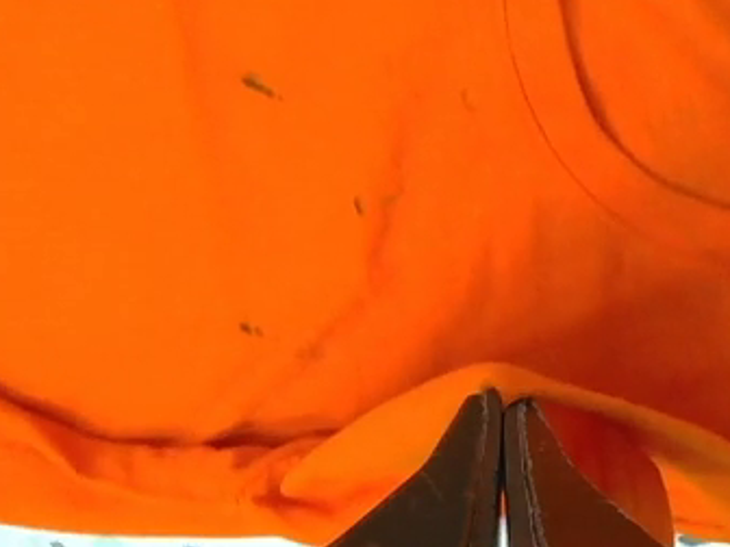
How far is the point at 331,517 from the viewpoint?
0.948ft

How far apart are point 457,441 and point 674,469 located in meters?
0.104

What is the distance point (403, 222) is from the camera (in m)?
0.258

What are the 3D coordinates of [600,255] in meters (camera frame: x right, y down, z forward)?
(0.066, -0.005, 0.235)

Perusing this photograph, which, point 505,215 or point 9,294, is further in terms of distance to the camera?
point 9,294

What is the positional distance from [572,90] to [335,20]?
71 millimetres

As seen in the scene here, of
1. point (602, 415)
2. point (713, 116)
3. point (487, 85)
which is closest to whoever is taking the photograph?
point (602, 415)

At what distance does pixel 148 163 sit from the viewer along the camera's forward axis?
0.291 meters

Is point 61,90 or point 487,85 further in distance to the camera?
point 61,90

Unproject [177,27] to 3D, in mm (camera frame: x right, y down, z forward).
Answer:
(-55, -73, 271)

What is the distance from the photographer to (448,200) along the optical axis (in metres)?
0.250

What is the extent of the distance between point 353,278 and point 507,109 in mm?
73

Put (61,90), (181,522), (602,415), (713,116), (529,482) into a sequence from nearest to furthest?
(529,482) → (602,415) → (713,116) → (61,90) → (181,522)

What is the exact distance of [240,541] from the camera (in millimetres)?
329

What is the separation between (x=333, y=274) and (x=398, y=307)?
2.3 centimetres

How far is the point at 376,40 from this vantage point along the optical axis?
0.245 m

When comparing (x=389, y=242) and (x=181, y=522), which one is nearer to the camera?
(x=389, y=242)

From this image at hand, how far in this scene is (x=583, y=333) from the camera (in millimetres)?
245

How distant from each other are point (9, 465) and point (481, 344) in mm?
207

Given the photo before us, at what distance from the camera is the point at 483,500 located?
0.315 ft

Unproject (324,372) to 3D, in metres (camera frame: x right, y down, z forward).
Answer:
(-0.013, 0.033, 0.287)

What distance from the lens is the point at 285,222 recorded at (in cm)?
27.6

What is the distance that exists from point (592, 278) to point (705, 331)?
0.035 metres
